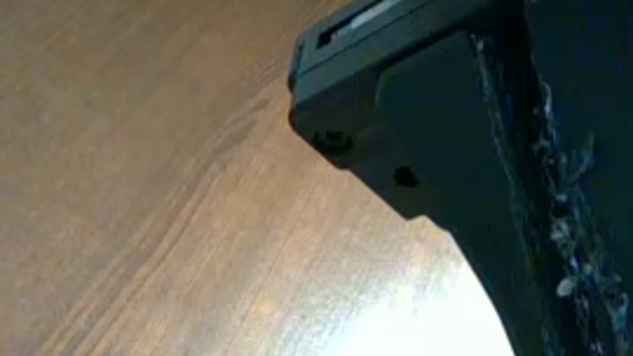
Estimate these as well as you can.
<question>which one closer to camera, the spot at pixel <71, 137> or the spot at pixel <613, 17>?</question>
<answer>spot at pixel <613, 17></answer>
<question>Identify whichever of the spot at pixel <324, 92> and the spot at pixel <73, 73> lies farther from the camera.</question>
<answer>spot at pixel <73, 73></answer>
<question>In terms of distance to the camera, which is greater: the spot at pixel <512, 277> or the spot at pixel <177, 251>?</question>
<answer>spot at pixel <177, 251></answer>
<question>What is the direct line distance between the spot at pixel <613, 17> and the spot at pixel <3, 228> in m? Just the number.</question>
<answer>0.476</answer>
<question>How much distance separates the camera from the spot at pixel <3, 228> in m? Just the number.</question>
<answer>0.504</answer>
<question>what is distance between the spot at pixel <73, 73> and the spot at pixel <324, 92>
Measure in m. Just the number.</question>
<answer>0.519</answer>
